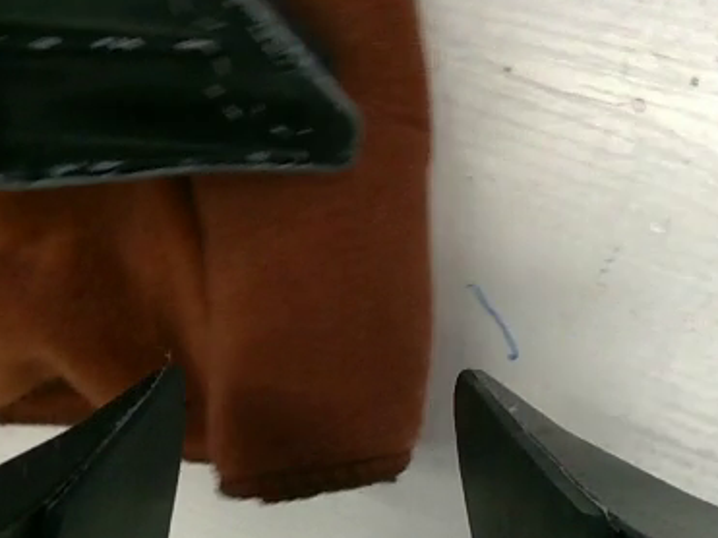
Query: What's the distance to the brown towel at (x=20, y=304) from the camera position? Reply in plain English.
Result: Looks like 0.207 metres.
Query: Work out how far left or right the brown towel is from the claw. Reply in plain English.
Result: Close to 0.082 metres left.
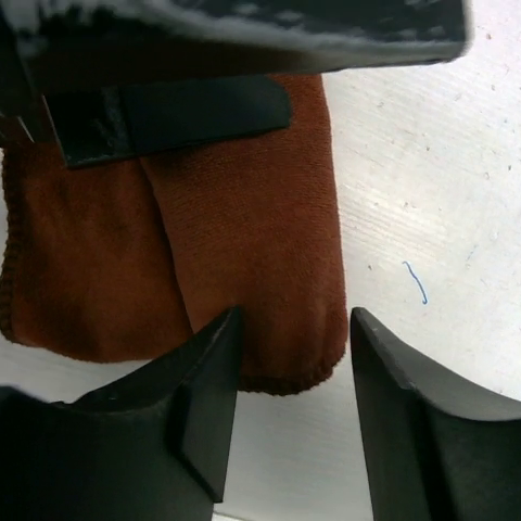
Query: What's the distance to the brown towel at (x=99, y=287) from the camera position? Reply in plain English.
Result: Looks like 0.166 metres.
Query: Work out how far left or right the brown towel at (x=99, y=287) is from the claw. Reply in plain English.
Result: Close to 0.077 metres left.
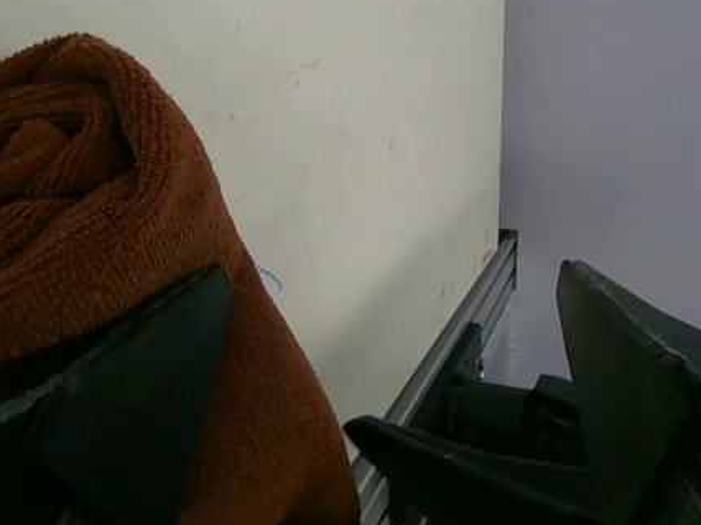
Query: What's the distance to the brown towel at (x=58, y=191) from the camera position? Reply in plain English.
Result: Looks like 0.111 metres.
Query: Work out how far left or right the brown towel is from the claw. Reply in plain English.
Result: Close to 0.056 metres left.
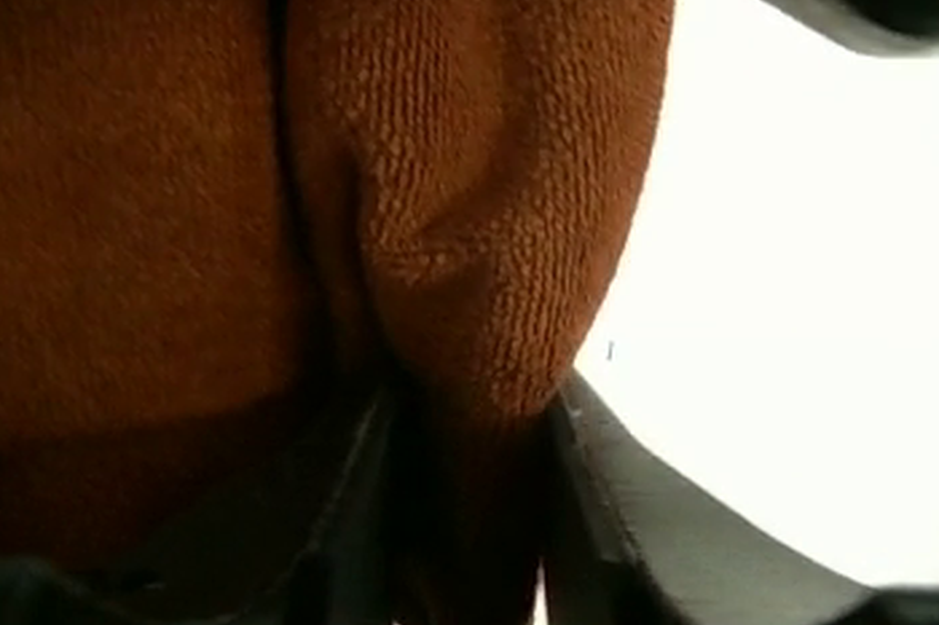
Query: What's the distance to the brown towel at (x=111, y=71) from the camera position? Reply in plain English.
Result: Looks like 0.111 metres.
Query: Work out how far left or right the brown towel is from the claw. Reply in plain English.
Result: Close to 0.037 metres left.
